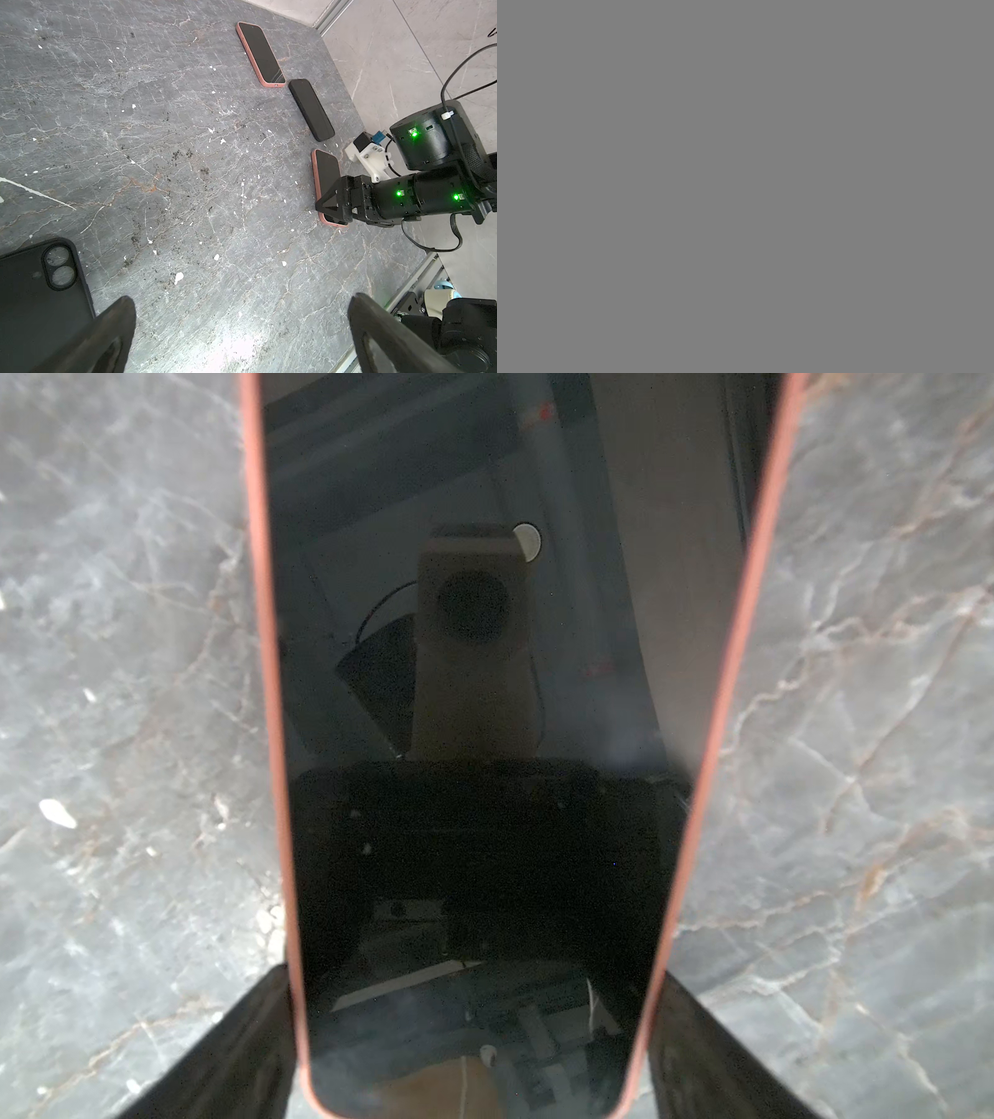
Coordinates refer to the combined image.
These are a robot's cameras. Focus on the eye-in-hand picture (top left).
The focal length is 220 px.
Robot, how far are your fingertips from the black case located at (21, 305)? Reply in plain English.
Straight-line range from the fingertips to the black case located at (21, 305): 0.210 meters.

